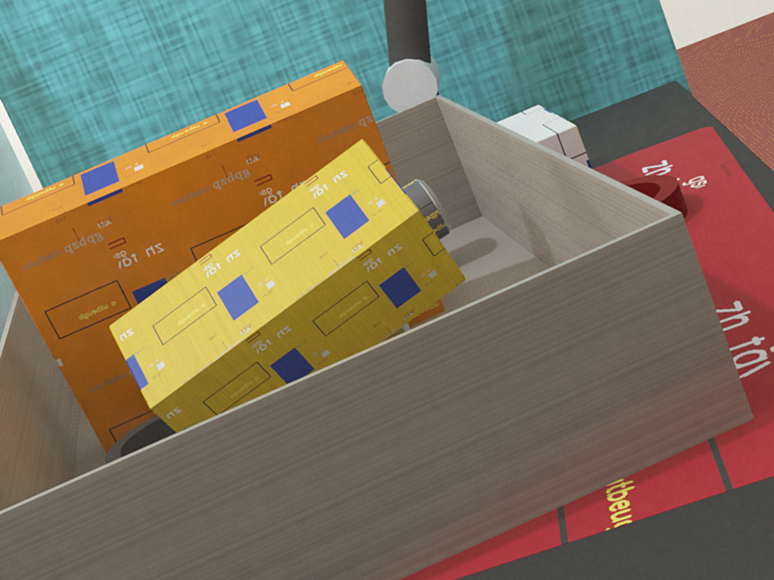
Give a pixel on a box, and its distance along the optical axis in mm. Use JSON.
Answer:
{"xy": [288, 294], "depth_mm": 831}

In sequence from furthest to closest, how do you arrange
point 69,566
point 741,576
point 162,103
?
1. point 162,103
2. point 69,566
3. point 741,576

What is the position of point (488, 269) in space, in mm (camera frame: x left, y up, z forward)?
(-81, 16, 1197)

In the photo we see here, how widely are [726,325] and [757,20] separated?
475.0 cm

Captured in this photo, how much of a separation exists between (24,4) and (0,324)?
0.36m

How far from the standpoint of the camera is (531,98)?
5.189 ft

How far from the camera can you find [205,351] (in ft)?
2.74

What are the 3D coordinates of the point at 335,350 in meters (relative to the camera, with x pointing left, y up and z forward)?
(0.030, -0.035, 0.867)

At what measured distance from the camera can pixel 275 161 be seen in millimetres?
1048

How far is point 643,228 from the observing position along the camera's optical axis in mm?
752

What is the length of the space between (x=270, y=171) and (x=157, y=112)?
0.57 m

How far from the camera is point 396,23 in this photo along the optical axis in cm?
145.1

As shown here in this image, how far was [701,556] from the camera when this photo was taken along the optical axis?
0.68m

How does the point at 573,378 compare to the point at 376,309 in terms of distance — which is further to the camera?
the point at 376,309

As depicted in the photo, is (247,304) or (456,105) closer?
(247,304)

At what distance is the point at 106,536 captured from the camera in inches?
29.09

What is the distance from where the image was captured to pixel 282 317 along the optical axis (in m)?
0.83

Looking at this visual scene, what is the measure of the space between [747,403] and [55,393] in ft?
2.00
